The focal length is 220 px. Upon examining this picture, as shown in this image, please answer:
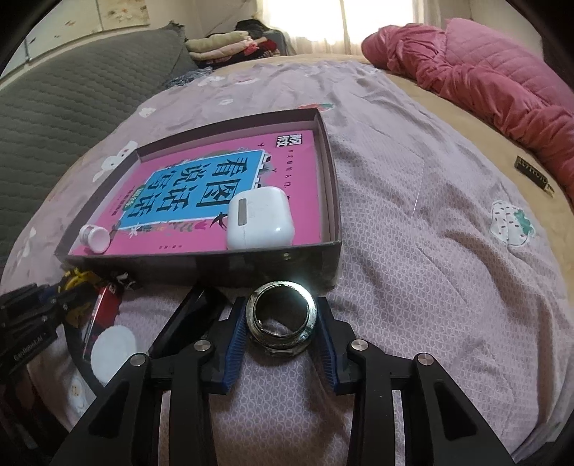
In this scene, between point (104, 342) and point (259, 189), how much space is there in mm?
167

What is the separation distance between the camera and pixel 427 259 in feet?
0.407

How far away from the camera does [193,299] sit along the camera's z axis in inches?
4.91

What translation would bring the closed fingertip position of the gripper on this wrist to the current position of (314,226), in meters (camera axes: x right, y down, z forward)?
(0.021, -0.050, 0.024)

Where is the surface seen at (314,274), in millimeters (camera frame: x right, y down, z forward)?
(17, 16, 122)

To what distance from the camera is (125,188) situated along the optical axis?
0.853 ft

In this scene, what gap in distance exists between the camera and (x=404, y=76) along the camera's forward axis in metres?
0.540

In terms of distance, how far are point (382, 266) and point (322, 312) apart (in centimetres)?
5.2

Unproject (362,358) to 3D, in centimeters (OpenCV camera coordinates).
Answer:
(2.8, 4.0, 6.7)

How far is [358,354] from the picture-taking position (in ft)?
0.227

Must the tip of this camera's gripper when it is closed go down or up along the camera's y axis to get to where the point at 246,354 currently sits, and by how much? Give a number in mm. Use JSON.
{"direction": "down", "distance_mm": 28}

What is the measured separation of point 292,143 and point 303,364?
0.228m

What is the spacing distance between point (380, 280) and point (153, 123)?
2.089ft

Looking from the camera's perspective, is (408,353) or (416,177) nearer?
(408,353)

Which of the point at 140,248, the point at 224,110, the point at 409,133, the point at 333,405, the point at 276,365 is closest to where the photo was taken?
the point at 333,405

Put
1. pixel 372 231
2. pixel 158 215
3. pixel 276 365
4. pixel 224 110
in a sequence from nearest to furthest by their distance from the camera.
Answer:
pixel 276 365 < pixel 372 231 < pixel 158 215 < pixel 224 110

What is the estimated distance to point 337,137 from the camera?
0.226 m

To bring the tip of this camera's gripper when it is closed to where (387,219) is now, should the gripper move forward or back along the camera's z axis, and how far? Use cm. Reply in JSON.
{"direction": "forward", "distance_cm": 2.2}

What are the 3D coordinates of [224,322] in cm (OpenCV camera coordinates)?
(-2.6, 3.4, 9.2)

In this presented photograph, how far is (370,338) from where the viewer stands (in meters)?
0.103

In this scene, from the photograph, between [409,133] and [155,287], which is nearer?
[155,287]

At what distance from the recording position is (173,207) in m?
0.197

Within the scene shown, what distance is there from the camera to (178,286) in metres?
0.147

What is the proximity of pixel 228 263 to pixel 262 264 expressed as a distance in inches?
0.74

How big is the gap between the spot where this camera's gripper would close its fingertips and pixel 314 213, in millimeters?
71

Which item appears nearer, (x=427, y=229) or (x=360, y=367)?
(x=360, y=367)

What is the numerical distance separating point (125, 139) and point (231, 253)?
58.5cm
